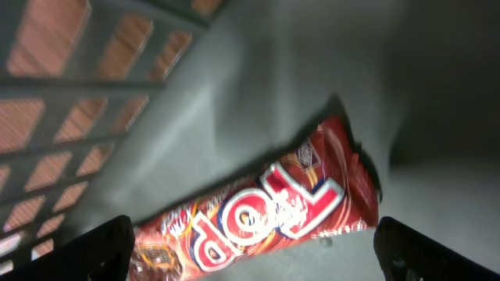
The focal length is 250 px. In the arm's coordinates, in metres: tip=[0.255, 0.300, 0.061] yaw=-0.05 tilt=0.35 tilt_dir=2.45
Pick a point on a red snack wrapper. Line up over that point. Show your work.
Red snack wrapper: at (308, 200)
Spot straight below the gripper: (262, 205)
Gap right in the picture ≈ 0.020 m
Gap up in the picture ≈ 0.005 m
Picture right, in the arm's axes = (cos(yaw), sin(yaw)) = (cos(-0.05), sin(-0.05)) = (0.999, -0.050)
Picture up, in the arm's axes = (-sin(yaw), cos(yaw)) = (0.050, 0.999)
Move = gap right × picture right + gap up × picture up = 0.020 × (0.999, -0.050) + 0.005 × (0.050, 0.999) = (0.020, 0.004) m
Goal = tip + move = (0.255, 0.300) + (0.020, 0.004) = (0.275, 0.304) m
Distance to move = √(0.020² + 0.004²) = 0.02040 m
Lined up already (within 0.02 m)? 0.02040 ≥ 0.02, so no
